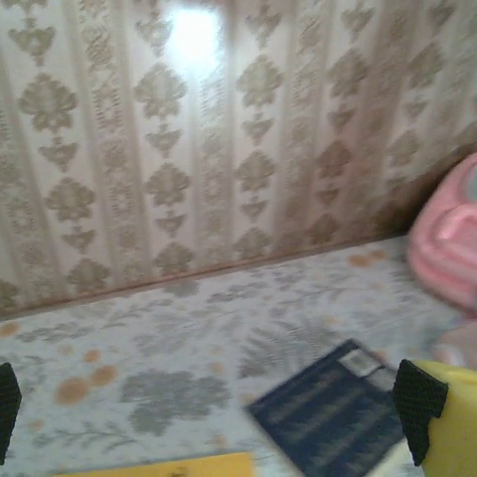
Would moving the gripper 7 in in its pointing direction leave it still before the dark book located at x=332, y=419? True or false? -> True
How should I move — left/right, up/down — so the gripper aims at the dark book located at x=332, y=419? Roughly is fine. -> Right: 6 in / down: 11 in
